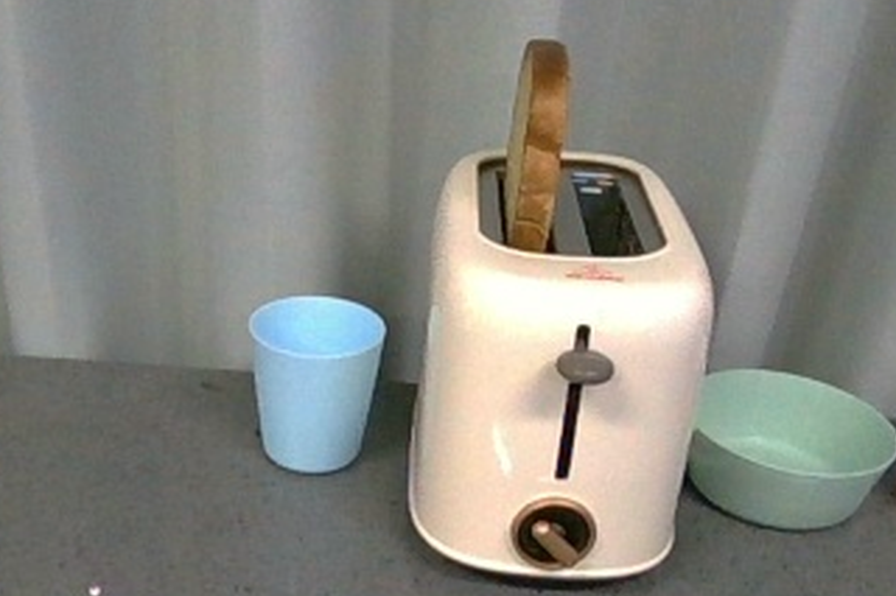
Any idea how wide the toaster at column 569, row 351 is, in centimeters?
12.5 centimeters
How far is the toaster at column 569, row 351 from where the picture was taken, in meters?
0.479 meters
